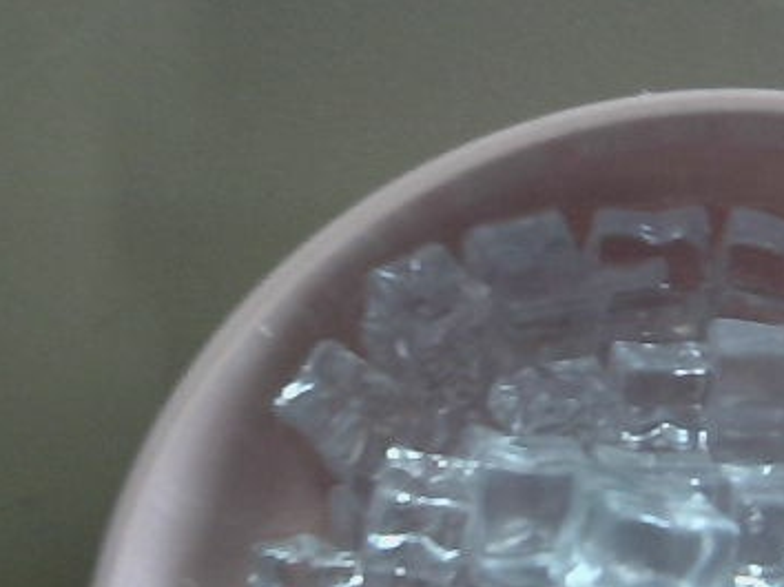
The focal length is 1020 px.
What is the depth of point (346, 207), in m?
0.25
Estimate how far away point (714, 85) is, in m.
0.25
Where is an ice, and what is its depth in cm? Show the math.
Location: (776, 264)
Edge pixels: (769, 320), (783, 219)
Apparent size = √((783 - 769)² + (320 - 219)²) = 102 px
Real size ≈ 2.1 cm
Distance from the camera = focal length · real size / apparent size = 1020 · 2.1 / 102 = 21.0 cm
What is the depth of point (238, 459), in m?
0.19
